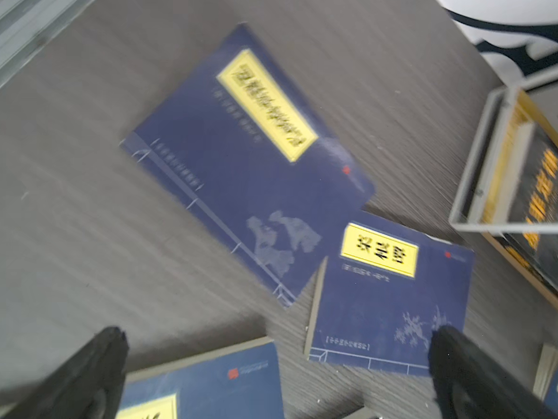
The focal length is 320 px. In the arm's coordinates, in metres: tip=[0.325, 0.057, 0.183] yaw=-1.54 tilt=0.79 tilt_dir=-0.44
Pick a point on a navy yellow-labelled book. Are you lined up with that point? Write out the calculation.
Navy yellow-labelled book: pixel (202, 405)
Spot straight below the gripper: (180, 282)
Error right in the picture ≈ 0.017 m
Error up in the picture ≈ -0.075 m
Picture right, in the arm's axes = (cos(yaw), sin(yaw)) = (cos(-1.54), sin(-1.54)) = (0.031, -1.000)
Picture up, in the arm's axes = (-sin(yaw), cos(yaw)) = (1.000, 0.031)
Move = error right * picture right + error up * picture up = 0.017 * (0.031, -1.000) + (-0.075) * (1.000, 0.031) = (-0.074, -0.019) m
Target = tip + move = (0.325, 0.057) + (-0.074, -0.019) = (0.251, 0.038) m
Length of the move = sqrt((-0.074)^2 + (-0.019)^2) = 0.076 m
Lined up (within 0.02 m)? 0.076 >= 0.02, so no
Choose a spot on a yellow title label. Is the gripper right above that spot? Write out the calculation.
Yellow title label: pixel (246, 80)
Spot straight below the gripper: (180, 282)
Error right in the picture ≈ 0.037 m
Error up in the picture ≈ 0.147 m
Picture right, in the arm's axes = (cos(yaw), sin(yaw)) = (cos(-1.54), sin(-1.54)) = (0.031, -1.000)
Picture up, in the arm's axes = (-sin(yaw), cos(yaw)) = (1.000, 0.031)
Move = error right * picture right + error up * picture up = 0.037 * (0.031, -1.000) + 0.147 * (1.000, 0.031) = (0.148, -0.032) m
Target = tip + move = (0.325, 0.057) + (0.148, -0.032) = (0.473, 0.025) m
Length of the move = sqrt(0.148^2 + (-0.032)^2) = 0.151 m
Lined up (within 0.02 m)? 0.151 >= 0.02, so no
